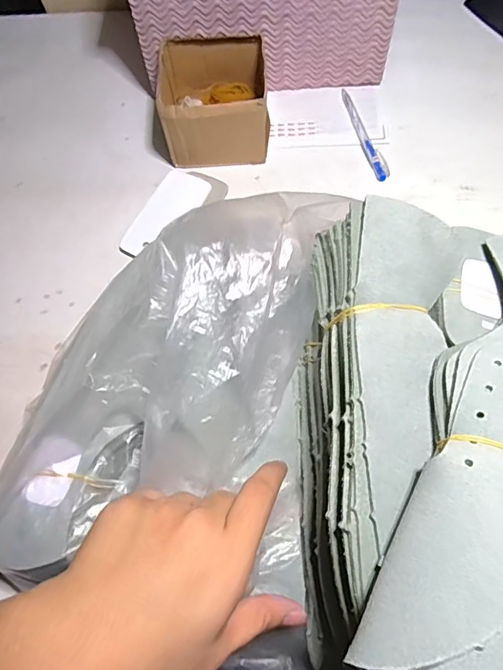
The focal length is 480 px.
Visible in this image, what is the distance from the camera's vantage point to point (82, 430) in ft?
1.114

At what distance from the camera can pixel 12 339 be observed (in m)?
0.447

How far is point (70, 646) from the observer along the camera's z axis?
207mm

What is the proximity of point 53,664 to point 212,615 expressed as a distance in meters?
0.072

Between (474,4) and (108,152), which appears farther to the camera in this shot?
(474,4)

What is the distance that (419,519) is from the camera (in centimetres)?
22.2

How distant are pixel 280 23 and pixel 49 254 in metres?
0.326

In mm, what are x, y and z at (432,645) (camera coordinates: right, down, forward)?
(70, 121, 188)

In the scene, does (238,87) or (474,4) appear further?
(474,4)

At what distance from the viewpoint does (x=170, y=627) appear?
0.223 meters

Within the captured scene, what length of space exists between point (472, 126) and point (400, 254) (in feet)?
1.034

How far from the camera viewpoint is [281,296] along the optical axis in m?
0.308

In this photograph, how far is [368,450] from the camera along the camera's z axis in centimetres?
25.4

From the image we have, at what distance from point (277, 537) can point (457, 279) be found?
0.205 metres

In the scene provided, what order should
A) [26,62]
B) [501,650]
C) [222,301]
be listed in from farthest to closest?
1. [26,62]
2. [222,301]
3. [501,650]

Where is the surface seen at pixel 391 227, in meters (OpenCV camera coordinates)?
(0.091, -0.070, 0.313)

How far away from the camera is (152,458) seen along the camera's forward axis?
31.3 centimetres

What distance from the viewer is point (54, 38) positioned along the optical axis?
61.7 cm

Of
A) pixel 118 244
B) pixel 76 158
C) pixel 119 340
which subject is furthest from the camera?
pixel 76 158

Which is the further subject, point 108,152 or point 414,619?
point 108,152

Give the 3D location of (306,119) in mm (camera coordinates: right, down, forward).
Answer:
(61, -240, 535)

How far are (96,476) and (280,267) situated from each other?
7.43 inches

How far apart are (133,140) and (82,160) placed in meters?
0.061
